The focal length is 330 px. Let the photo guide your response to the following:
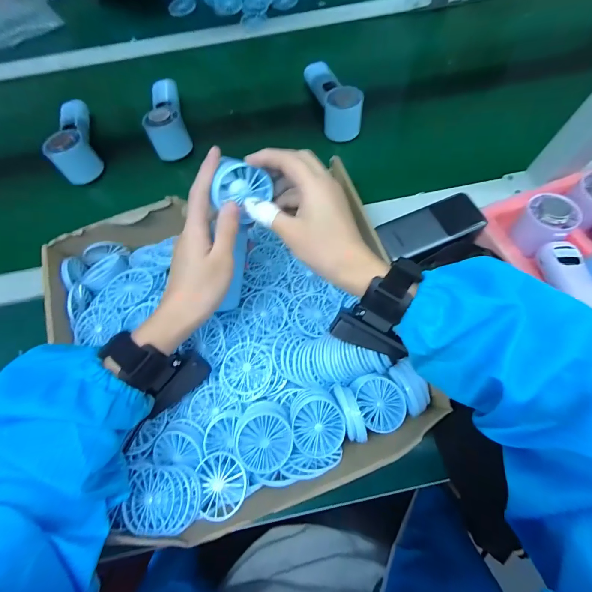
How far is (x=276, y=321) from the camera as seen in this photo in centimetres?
37.6

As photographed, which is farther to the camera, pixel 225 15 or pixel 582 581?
pixel 225 15

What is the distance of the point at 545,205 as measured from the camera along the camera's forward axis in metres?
0.362

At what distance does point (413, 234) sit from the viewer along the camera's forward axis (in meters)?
0.377

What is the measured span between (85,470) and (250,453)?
0.408 ft

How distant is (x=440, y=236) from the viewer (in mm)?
373

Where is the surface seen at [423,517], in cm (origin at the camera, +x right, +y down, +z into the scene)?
(16.4, 28.4, 42.7)

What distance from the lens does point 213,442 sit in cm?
31.3

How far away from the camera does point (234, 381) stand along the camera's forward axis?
331 mm

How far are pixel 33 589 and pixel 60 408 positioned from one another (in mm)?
109

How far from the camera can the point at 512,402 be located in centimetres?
22.1

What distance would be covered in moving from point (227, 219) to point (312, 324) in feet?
0.496

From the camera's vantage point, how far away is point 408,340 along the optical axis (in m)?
0.263

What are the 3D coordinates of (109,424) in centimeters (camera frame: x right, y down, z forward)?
(-13.9, 9.6, 24.9)

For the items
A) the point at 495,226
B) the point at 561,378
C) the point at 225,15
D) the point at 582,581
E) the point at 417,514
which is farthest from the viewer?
the point at 225,15

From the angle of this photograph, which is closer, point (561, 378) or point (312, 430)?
point (561, 378)

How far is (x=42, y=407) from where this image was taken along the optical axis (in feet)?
0.761

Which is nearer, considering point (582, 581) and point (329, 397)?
point (582, 581)

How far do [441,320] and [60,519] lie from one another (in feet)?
1.013

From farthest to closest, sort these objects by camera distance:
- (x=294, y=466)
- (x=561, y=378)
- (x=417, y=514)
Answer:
(x=417, y=514) → (x=294, y=466) → (x=561, y=378)

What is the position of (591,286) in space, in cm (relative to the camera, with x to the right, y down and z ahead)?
(29.9, -0.9, 32.8)

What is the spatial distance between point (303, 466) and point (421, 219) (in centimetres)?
29.2

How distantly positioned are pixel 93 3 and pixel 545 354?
3.222 ft
